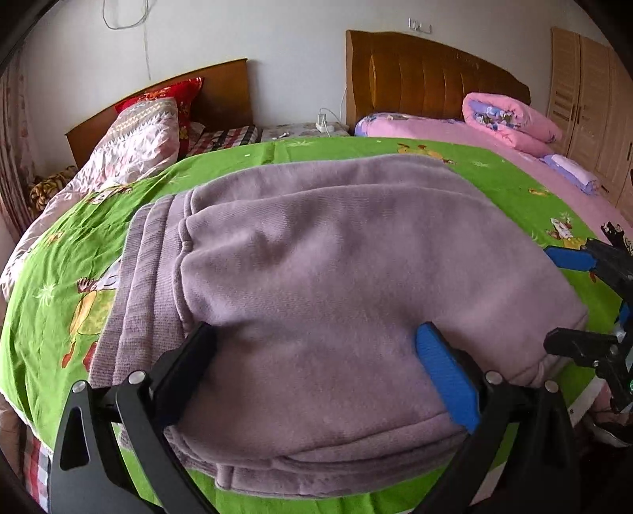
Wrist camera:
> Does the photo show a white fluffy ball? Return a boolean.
false
> What's the as-the-crow-flies distance from pixel x=321, y=72 to pixel x=261, y=321, in centimeters?
168.8
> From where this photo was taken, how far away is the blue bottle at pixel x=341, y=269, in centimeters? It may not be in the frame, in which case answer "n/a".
n/a
> Which one is more distant from the lens: pixel x=417, y=153 or pixel x=209, y=123?
pixel x=209, y=123
> Find the mauve knit pants and give the pixel. It may not be in the frame, in which case answer "n/a".
x=324, y=276
